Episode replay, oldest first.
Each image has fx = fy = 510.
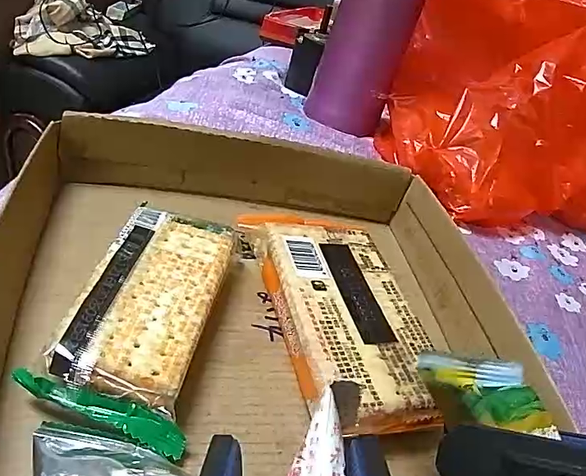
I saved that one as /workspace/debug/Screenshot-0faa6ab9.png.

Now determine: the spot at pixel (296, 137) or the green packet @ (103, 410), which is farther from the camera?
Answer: spot at pixel (296, 137)
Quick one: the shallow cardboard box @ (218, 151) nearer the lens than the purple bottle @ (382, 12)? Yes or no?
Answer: Yes.
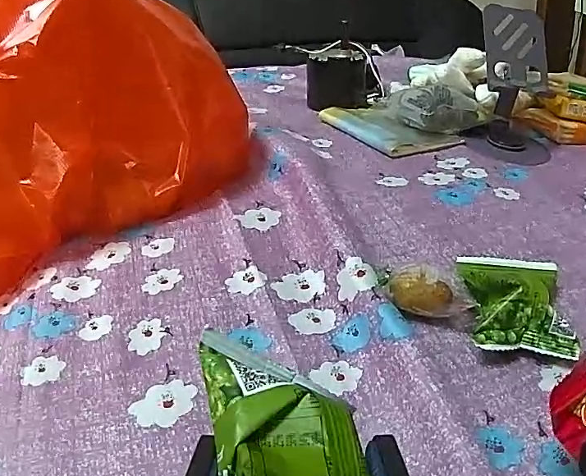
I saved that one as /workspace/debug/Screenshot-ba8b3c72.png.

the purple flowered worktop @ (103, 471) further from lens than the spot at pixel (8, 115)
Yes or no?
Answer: No.
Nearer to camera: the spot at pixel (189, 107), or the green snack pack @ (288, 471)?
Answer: green snack pack @ (288, 471)
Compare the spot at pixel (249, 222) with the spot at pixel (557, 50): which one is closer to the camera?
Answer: spot at pixel (249, 222)
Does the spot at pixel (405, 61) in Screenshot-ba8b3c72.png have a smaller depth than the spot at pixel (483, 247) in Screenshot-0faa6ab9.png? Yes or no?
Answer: No.
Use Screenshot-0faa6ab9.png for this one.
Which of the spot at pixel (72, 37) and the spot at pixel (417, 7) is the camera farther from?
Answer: spot at pixel (72, 37)
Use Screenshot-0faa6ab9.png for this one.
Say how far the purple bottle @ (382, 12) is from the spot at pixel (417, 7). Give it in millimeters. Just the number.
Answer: 31
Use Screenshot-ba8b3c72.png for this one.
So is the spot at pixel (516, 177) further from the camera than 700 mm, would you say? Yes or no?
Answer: No.
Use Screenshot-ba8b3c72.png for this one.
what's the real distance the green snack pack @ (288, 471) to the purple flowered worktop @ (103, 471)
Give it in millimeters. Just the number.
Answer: 102
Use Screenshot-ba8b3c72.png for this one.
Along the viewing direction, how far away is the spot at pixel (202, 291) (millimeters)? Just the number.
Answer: 244
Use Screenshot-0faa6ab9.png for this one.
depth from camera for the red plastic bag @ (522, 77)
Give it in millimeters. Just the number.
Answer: 319
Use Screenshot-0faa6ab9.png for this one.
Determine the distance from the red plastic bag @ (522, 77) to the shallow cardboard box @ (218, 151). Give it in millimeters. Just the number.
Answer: 218
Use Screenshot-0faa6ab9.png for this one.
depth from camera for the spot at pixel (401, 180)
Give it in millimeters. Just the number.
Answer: 289
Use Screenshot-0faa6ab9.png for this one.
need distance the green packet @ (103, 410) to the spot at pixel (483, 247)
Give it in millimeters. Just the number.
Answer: 258
